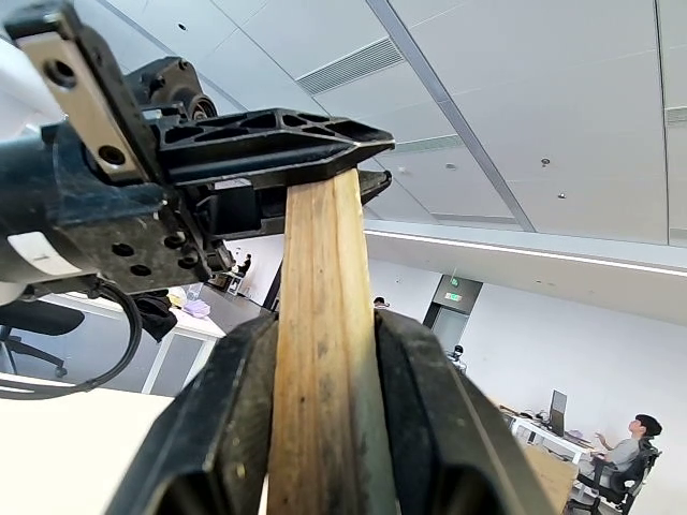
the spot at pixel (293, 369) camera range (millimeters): 81
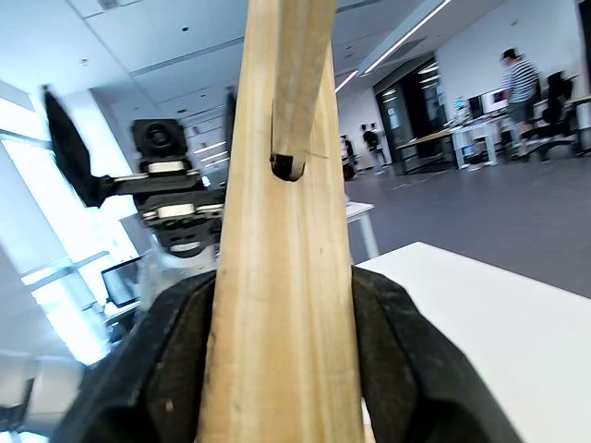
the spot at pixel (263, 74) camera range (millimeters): 100
